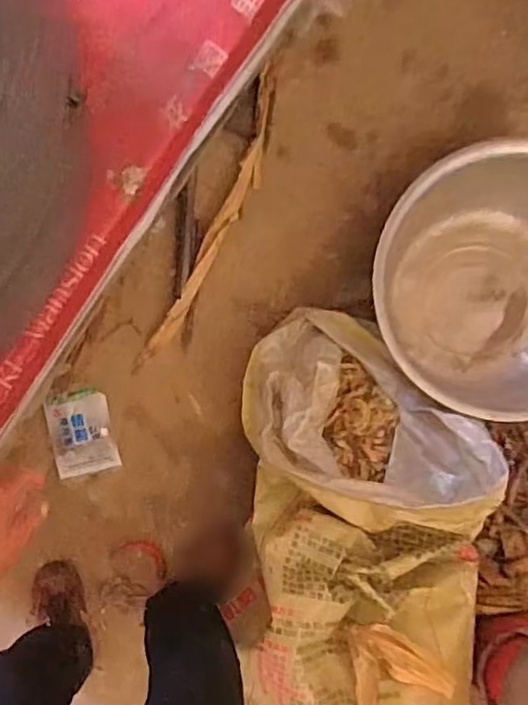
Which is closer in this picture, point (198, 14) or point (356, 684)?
point (198, 14)

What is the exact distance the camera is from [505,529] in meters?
1.148

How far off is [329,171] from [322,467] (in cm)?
49.6

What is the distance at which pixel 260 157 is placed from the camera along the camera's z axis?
3.741ft

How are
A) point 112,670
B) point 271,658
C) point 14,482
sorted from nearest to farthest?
point 14,482
point 271,658
point 112,670

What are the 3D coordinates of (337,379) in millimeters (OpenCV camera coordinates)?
(107, 57, 1075)

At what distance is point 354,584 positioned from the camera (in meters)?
0.953

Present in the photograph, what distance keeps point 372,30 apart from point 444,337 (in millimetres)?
488

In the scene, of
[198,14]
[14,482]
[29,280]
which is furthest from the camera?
[198,14]

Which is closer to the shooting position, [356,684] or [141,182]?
[141,182]

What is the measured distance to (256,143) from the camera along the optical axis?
1139mm

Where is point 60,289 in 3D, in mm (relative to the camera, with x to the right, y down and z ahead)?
(-222, -62, 676)

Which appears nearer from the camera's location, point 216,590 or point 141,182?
point 141,182

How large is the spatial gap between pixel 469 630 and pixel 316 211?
0.726 m

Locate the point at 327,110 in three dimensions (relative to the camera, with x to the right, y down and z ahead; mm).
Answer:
(80, -366, 1175)

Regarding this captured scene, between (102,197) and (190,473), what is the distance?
1.792 feet

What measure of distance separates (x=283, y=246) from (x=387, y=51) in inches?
12.97

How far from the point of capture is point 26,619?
98.6 centimetres

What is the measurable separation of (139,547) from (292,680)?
34.8 cm

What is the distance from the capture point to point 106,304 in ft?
3.527

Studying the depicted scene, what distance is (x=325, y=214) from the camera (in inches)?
46.20

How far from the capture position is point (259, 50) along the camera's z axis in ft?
2.666

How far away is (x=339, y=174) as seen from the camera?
1178 millimetres
